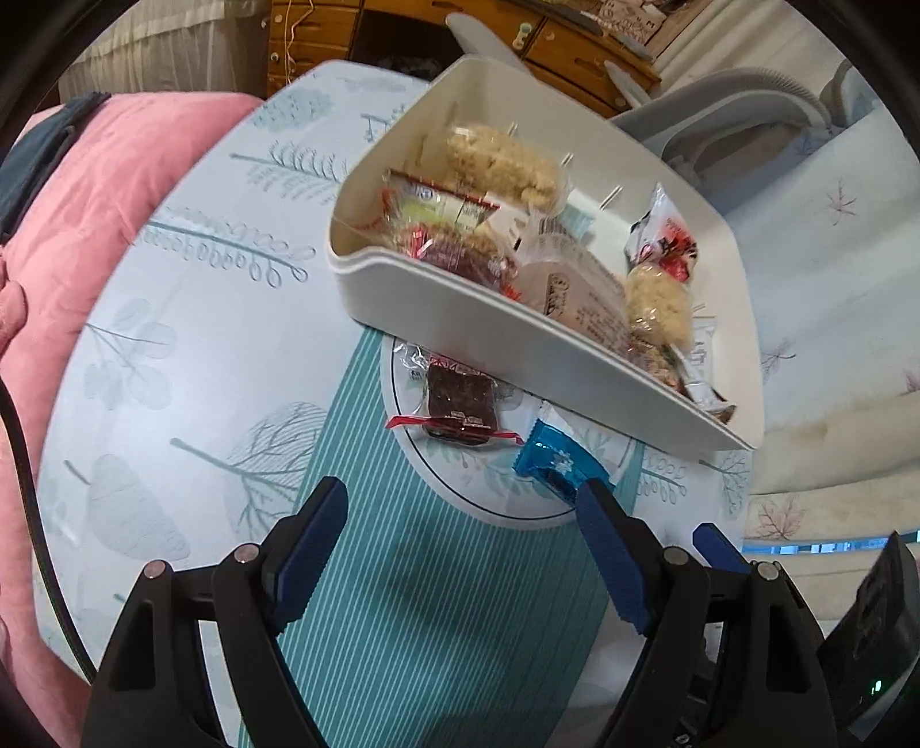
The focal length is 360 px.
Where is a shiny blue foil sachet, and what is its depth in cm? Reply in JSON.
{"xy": [558, 466], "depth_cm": 19.8}
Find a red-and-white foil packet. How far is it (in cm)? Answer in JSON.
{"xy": [661, 236], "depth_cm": 24.8}
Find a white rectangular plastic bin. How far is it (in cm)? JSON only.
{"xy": [460, 311], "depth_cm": 14.5}
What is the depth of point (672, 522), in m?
0.23
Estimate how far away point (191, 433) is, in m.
0.16
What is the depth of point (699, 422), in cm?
16.1
